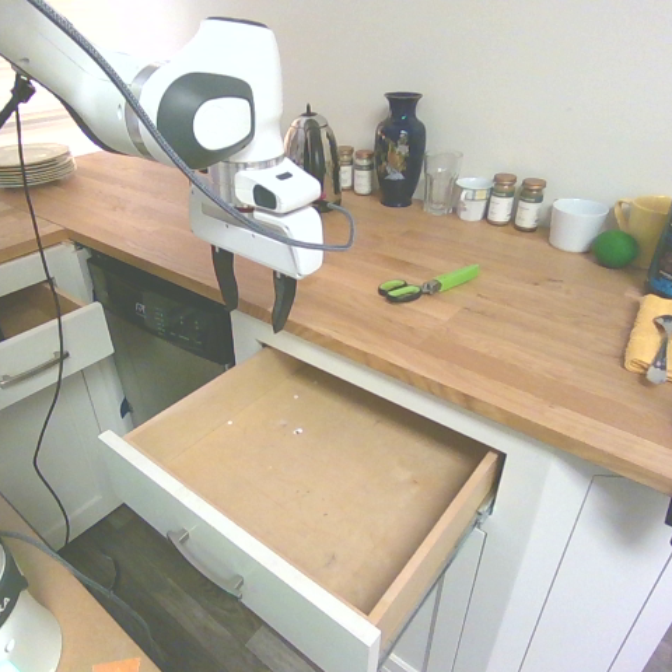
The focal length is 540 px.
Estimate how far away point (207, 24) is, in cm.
51.3
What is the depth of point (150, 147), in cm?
49.9
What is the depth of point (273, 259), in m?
0.63
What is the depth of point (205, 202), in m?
0.67
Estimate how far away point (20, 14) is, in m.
0.43
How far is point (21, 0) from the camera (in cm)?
43.0
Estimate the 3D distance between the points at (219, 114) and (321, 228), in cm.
17.1
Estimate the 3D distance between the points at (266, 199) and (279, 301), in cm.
13.9
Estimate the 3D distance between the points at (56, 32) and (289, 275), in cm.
32.4
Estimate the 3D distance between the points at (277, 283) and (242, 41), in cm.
26.0
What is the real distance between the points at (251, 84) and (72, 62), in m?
0.16
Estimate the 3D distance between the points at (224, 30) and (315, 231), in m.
0.21
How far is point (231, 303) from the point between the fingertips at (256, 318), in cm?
4.2
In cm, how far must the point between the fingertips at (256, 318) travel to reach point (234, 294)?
4.6
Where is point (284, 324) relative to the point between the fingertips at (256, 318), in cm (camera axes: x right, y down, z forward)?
3.9, 0.8, -3.0
